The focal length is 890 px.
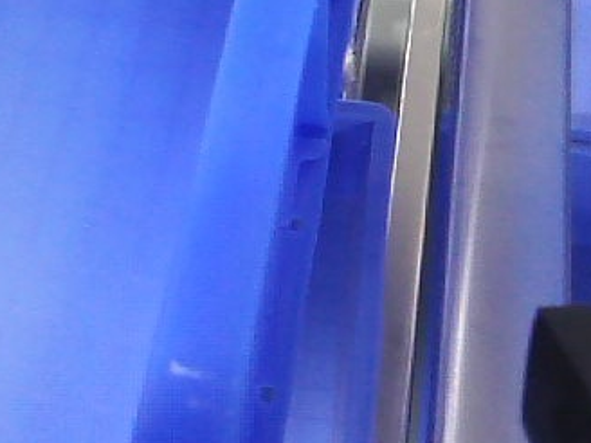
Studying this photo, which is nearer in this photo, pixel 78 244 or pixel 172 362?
pixel 172 362

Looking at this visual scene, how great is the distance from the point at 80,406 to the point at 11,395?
0.023 m

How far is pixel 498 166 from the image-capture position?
0.301m

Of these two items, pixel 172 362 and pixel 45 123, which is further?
pixel 45 123

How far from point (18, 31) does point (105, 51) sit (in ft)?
0.124

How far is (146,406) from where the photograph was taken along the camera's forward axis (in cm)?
15.2

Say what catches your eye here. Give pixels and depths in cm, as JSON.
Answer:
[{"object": "steel rail", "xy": [501, 171], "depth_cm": 30.0}]

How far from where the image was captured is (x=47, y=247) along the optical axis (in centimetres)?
31.5

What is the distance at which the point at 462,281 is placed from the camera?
0.287 m

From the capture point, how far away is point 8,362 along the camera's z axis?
0.980ft

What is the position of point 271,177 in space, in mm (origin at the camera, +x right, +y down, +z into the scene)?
(-4, -8, 167)

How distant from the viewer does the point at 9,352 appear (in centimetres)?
30.0

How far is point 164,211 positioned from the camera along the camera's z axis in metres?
0.320

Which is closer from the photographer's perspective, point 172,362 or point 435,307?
point 172,362

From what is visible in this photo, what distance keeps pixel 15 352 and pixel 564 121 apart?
19.9cm

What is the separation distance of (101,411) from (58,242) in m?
0.062

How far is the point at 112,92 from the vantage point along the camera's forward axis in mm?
338

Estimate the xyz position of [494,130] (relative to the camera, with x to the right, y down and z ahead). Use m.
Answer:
(0.066, -0.031, 0.307)
